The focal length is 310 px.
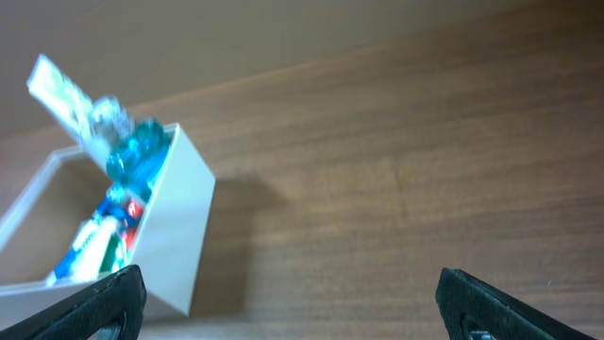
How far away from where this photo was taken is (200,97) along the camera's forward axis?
604 millimetres

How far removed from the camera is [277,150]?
446mm

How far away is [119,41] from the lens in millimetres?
556

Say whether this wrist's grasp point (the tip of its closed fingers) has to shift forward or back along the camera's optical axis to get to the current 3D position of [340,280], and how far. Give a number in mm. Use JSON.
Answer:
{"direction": "forward", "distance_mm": 203}

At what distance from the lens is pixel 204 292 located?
1.067ft

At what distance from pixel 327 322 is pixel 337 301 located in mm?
20

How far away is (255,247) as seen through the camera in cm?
34.7

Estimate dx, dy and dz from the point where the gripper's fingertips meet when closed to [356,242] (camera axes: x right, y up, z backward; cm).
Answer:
(6.0, -4.2, -22.6)

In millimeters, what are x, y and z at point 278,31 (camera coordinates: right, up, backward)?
(-37, 249, -553)

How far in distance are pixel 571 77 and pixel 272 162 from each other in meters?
0.41

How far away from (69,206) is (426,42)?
610 millimetres

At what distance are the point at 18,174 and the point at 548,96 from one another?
89.2 cm

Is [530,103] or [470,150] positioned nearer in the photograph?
[470,150]

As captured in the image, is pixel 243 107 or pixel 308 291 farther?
pixel 243 107

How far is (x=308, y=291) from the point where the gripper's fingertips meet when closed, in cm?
22.1

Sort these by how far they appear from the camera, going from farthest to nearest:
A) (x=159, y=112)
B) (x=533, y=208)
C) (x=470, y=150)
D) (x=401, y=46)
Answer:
(x=159, y=112), (x=401, y=46), (x=470, y=150), (x=533, y=208)

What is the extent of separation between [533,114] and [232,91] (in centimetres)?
47.7

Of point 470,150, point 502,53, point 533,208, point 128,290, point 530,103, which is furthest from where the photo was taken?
point 502,53

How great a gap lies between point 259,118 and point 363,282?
0.32 meters

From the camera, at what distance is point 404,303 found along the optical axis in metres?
0.27

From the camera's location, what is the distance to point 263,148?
1.499 ft

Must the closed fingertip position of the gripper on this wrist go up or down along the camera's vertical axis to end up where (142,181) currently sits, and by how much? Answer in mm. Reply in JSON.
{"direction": "up", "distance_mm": 22}

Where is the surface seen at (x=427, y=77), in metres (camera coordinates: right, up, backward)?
(0.199, 0.141, -0.471)

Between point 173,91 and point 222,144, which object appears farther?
point 173,91

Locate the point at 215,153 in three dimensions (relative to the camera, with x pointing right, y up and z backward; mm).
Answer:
(-130, 24, -477)

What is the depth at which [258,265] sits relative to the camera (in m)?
0.33

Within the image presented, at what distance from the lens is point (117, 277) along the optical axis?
0.08 metres
